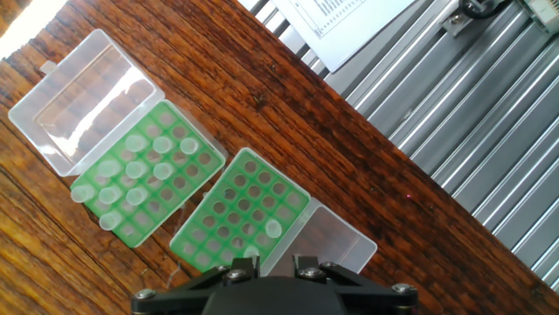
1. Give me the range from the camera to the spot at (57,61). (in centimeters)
About 49.7 cm
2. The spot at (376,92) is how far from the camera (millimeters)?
About 528 mm
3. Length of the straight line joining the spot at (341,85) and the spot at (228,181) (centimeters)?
About 22.5 cm
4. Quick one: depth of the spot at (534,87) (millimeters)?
About 543 mm
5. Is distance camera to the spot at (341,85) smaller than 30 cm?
Nope
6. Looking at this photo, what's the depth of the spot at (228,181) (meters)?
About 0.386 m
